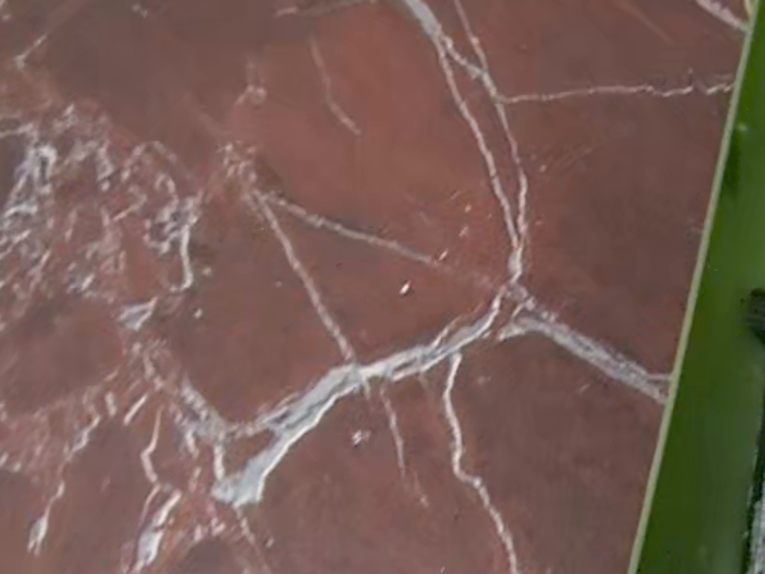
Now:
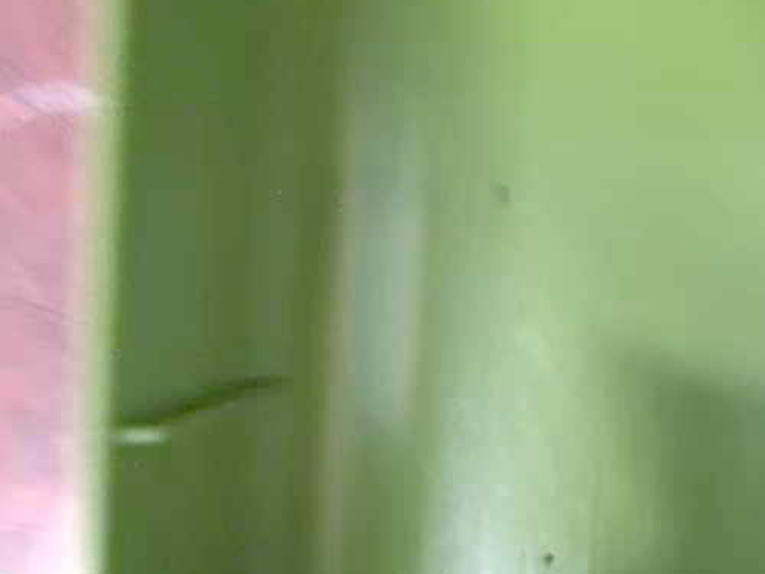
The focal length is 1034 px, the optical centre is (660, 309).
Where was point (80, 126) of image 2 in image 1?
[620, 103]
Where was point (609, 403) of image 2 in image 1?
out of view
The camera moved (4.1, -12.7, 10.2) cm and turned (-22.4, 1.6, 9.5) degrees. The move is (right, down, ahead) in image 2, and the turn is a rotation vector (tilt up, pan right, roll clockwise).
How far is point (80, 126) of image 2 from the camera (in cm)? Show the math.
In image 1: (620, 103)
Lens distortion: small, but non-square pixels can throw off triangulation
Depth ≈ 13.5 cm
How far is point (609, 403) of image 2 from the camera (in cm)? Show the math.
In image 1: out of view, so can't triangulate
Depth ≈ 12.7 cm
